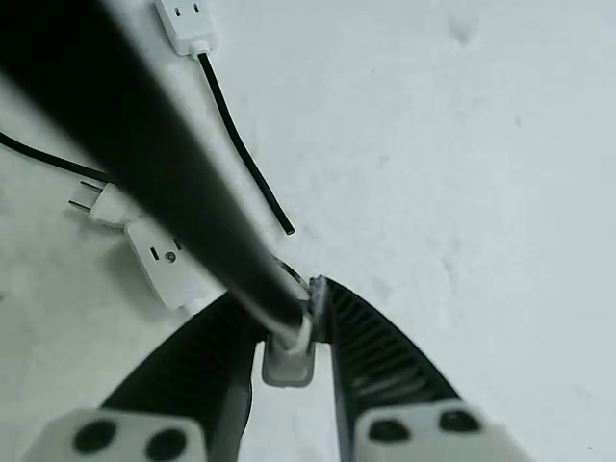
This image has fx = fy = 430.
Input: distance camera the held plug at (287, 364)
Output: 0.120 m.
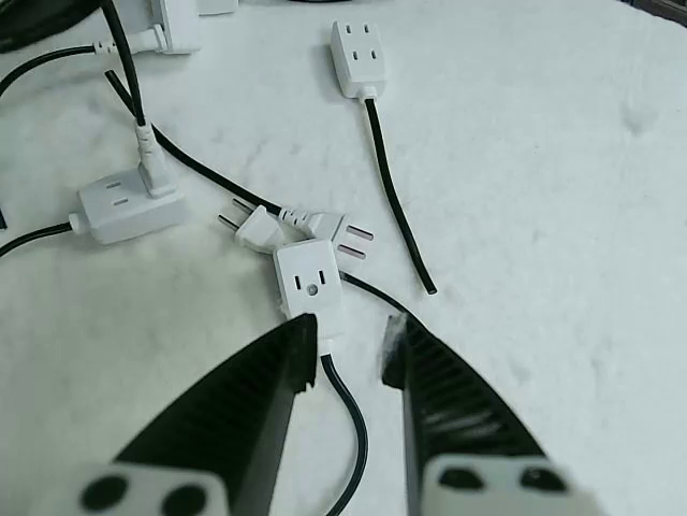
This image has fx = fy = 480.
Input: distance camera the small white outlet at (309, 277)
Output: 0.237 m.
